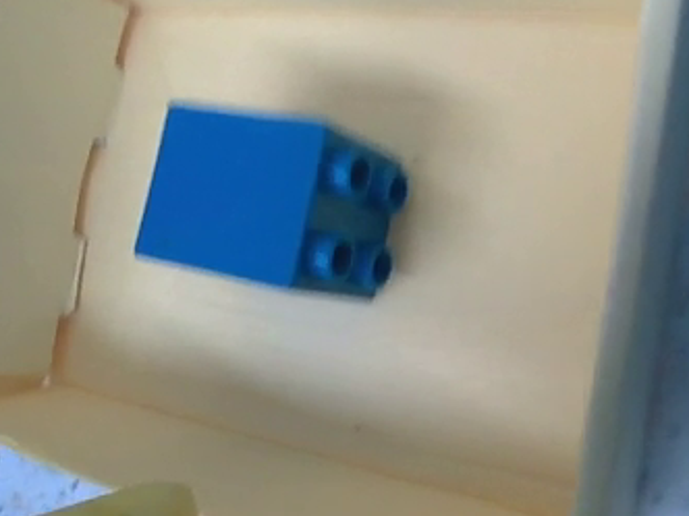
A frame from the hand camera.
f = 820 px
the block seen at (x=277, y=202) length (meters): 0.048
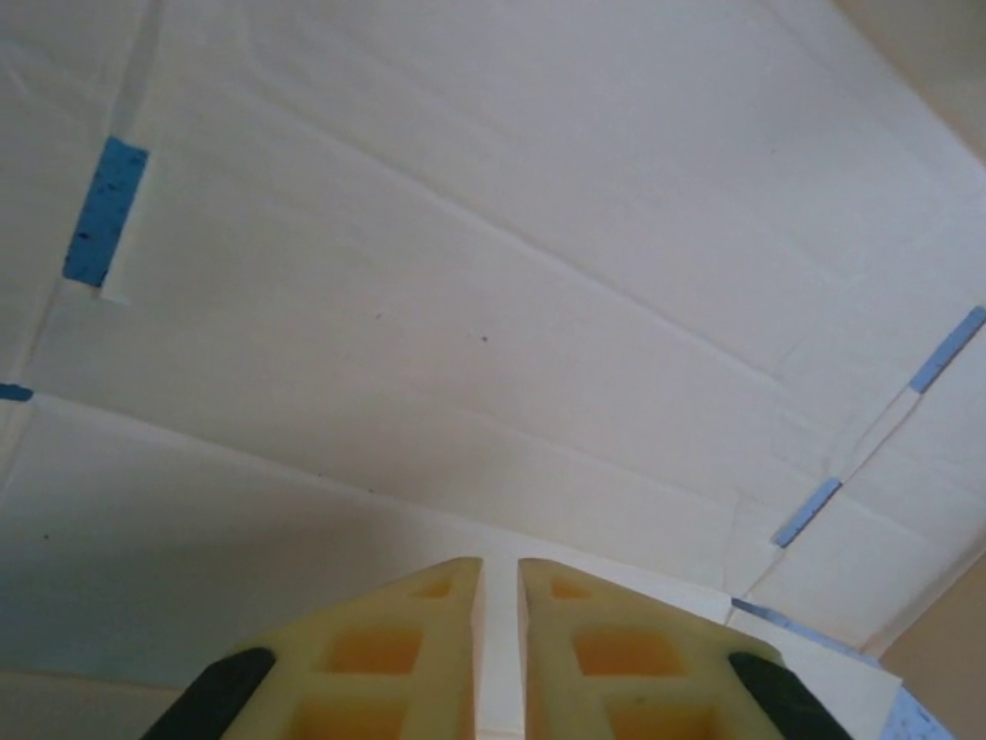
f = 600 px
the dark blue scrap seen at (x=120, y=165) length (meters): 0.018
